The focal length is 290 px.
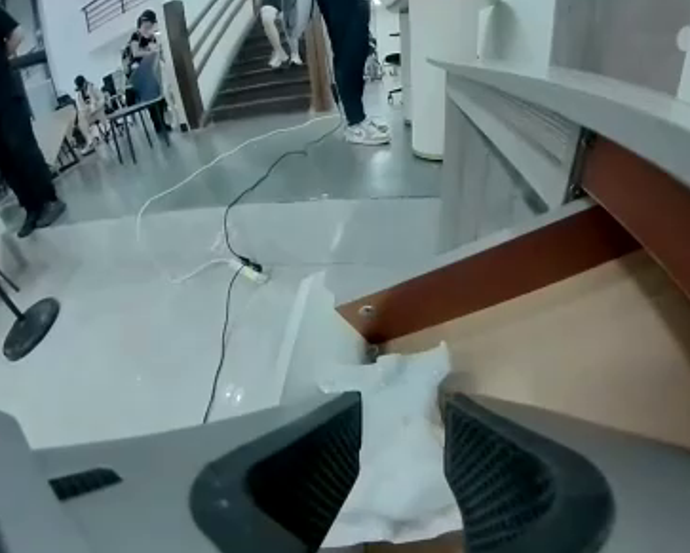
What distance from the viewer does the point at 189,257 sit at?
4.231 feet

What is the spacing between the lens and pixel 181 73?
93.05 inches

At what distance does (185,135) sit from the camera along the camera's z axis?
8.272 feet

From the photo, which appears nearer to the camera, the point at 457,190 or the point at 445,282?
the point at 445,282

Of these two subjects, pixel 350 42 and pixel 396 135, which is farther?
pixel 396 135

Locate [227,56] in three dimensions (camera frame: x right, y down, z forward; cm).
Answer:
(-153.7, -260.4, 290.1)

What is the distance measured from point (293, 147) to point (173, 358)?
1221 millimetres

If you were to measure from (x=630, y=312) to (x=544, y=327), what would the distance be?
0.058 meters

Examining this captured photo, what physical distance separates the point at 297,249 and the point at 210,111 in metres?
2.649

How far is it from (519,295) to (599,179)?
0.327 feet

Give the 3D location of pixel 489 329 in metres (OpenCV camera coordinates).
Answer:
(0.103, 0.040, 0.190)

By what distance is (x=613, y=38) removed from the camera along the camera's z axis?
0.342m

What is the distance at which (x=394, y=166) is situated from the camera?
3.782ft

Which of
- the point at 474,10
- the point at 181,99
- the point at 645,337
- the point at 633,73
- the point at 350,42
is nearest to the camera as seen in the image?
the point at 645,337

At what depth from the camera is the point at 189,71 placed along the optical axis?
2.380 m

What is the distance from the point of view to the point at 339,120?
198.0cm

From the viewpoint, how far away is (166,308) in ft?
3.681
